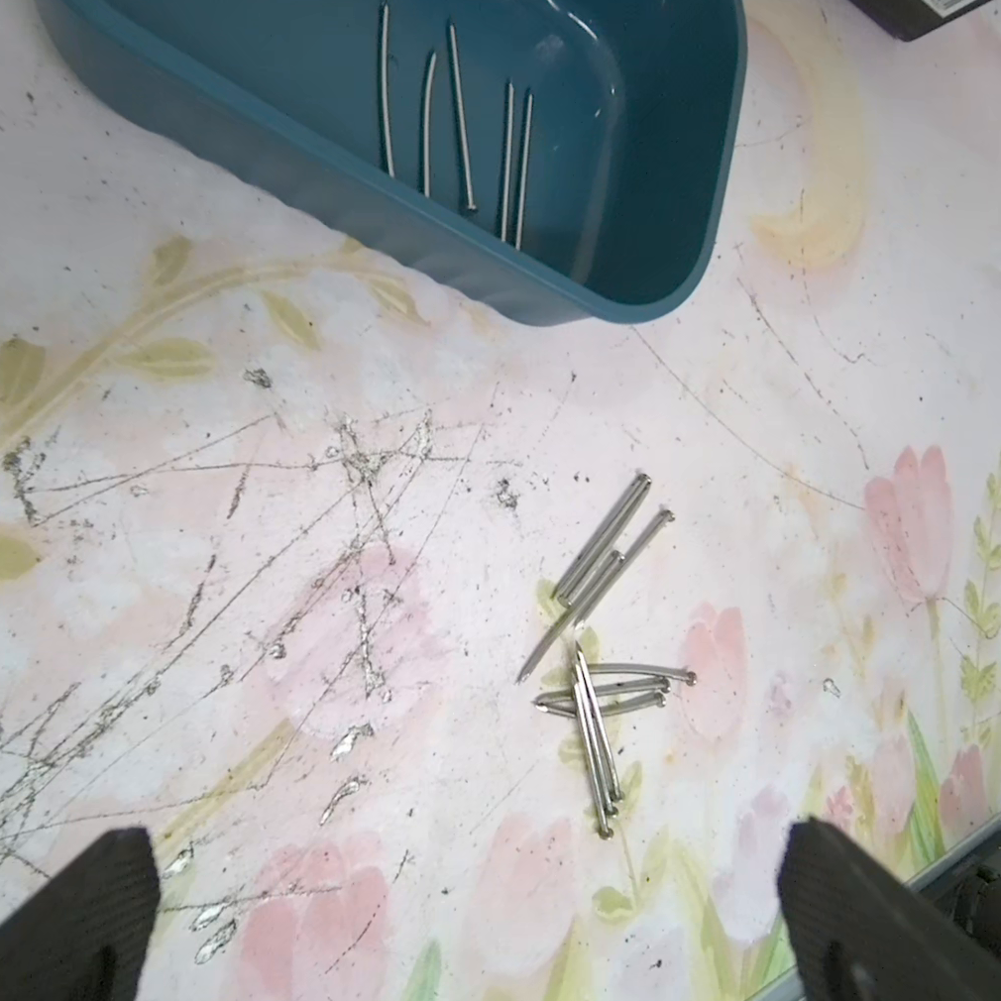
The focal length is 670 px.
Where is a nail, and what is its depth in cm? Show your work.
Position in the image: (629, 500)
Edges: (561, 599), (645, 474)
Span in the image = sqrt((645 - 561)**2 + (599 - 474)**2) = 151 px
Real span ~ 7.1 cm
Distance = focal length * real span / span in the image = 670 * 7.1 / 151 = 31.5 cm
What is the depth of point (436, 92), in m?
0.270
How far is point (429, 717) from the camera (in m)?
0.266
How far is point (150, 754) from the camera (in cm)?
21.7
